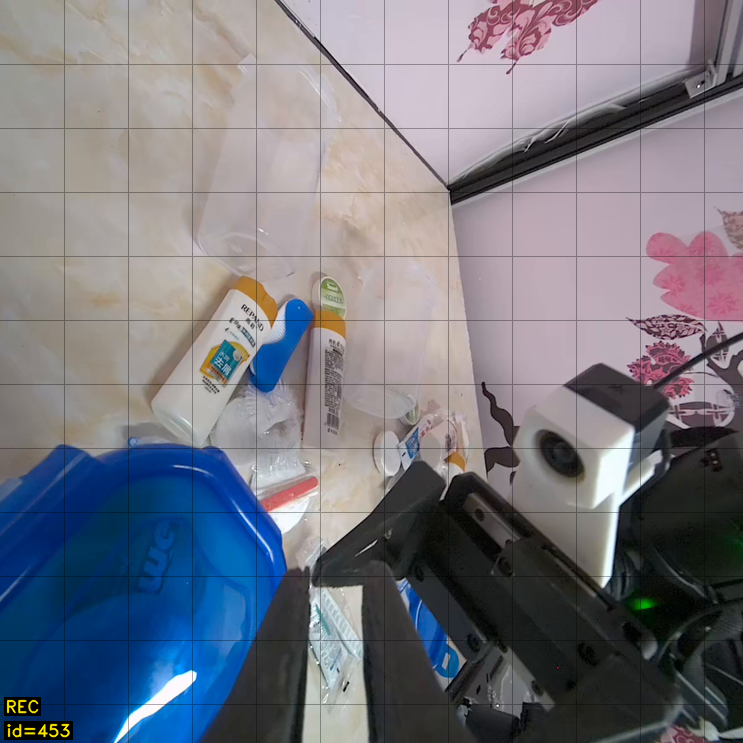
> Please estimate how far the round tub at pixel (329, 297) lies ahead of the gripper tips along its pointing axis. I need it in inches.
13.0 inches
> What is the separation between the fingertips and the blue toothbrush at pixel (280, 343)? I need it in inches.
10.0 inches
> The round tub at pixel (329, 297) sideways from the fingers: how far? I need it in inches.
0.1 inches left
